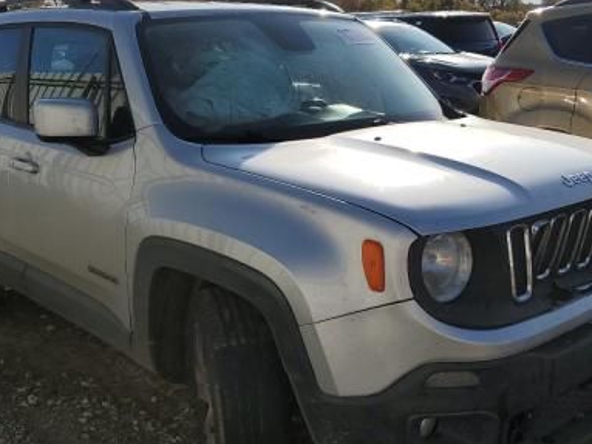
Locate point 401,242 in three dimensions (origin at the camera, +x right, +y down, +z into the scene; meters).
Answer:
(0.30, 0.06, 2.29)

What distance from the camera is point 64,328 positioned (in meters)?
4.77

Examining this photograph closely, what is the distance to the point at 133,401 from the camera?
383 centimetres

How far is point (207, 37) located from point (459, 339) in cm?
186

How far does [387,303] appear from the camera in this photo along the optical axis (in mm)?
2329

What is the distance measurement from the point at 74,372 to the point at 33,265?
617mm

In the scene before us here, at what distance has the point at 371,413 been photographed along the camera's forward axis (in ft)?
7.85

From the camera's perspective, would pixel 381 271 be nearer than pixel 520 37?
Yes

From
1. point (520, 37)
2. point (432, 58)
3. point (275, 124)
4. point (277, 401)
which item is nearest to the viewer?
point (277, 401)

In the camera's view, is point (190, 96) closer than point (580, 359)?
No

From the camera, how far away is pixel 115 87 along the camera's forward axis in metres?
3.37

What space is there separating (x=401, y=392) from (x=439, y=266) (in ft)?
1.27

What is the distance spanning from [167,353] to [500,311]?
1352mm

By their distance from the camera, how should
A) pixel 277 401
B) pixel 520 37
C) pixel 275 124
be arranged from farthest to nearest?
pixel 520 37, pixel 275 124, pixel 277 401

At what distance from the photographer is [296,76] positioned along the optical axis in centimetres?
352

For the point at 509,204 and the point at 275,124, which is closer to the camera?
the point at 509,204

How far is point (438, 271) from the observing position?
2.41 metres

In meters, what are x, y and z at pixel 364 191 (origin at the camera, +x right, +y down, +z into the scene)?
(0.21, -0.10, 2.51)

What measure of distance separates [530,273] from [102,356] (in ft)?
8.47

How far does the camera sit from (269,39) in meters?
3.65

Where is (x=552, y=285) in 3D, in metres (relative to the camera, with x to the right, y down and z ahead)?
(0.86, 0.21, 2.70)

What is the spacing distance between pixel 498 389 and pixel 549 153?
106 cm

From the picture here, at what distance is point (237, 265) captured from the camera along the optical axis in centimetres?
263
